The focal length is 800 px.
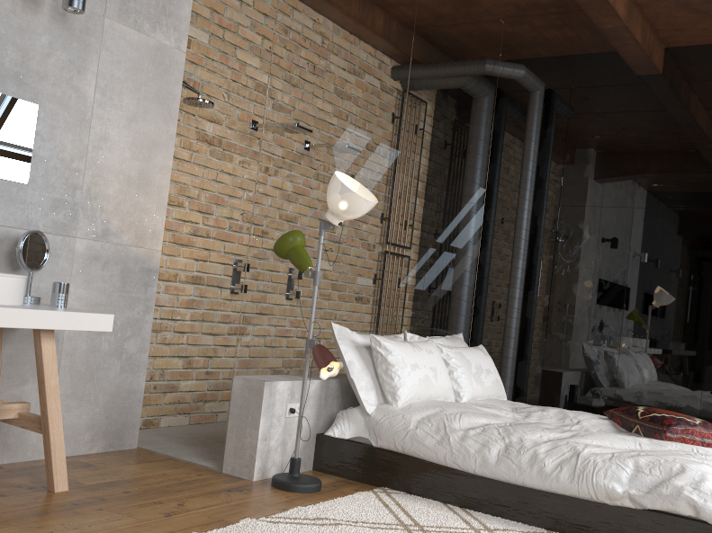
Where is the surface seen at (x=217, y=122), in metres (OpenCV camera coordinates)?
(-0.93, -0.97, 5.35)

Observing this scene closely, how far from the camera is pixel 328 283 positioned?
15.5 feet

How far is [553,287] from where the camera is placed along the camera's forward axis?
7.05 metres

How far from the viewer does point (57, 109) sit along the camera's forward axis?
12.6 feet

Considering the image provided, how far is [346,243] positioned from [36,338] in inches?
80.5

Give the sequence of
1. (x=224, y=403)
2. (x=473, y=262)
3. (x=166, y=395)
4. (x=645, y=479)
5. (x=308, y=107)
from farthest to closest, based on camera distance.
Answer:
(x=473, y=262) → (x=224, y=403) → (x=166, y=395) → (x=308, y=107) → (x=645, y=479)

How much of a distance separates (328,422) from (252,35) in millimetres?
2793

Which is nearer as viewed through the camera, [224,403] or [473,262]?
[224,403]

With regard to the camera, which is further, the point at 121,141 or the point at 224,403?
the point at 224,403

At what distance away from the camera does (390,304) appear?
535 centimetres

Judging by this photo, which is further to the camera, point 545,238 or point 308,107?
point 545,238

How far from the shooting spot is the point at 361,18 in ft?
15.8

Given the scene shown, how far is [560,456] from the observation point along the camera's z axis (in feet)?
12.1

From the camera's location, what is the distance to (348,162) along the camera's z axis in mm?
4818

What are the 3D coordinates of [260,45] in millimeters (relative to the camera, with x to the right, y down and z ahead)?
(-679, -1575, 5677)

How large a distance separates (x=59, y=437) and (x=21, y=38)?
182cm

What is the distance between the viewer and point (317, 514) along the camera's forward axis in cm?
341

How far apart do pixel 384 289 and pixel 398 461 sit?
1.46 meters

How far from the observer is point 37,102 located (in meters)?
3.74

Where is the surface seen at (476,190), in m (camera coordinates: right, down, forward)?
(0.96, -0.60, 6.36)

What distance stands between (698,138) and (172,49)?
4.35 metres

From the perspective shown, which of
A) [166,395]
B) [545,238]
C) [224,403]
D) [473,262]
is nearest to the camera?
[166,395]

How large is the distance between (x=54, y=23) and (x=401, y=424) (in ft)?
8.54
